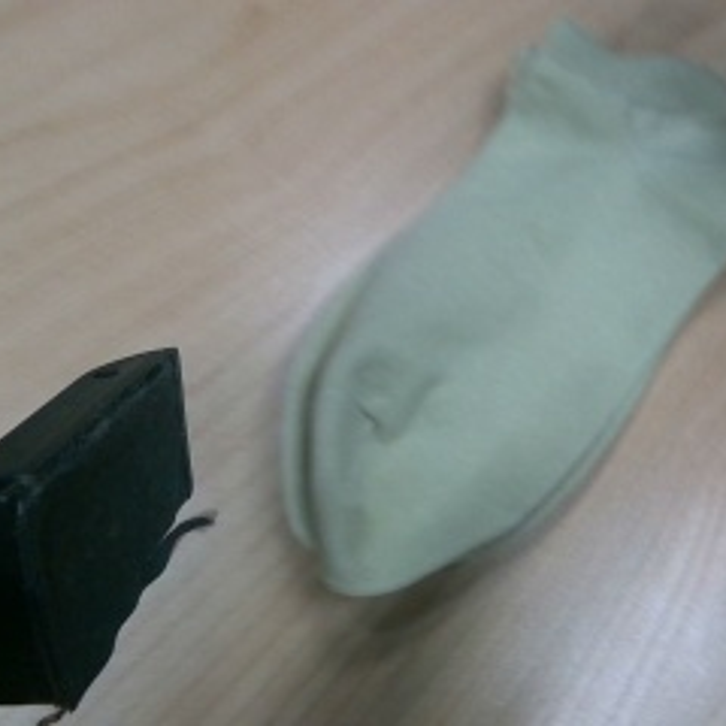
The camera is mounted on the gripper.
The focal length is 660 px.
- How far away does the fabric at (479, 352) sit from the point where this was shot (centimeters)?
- around 17.3 cm
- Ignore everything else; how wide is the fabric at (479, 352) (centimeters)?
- around 7.8 cm
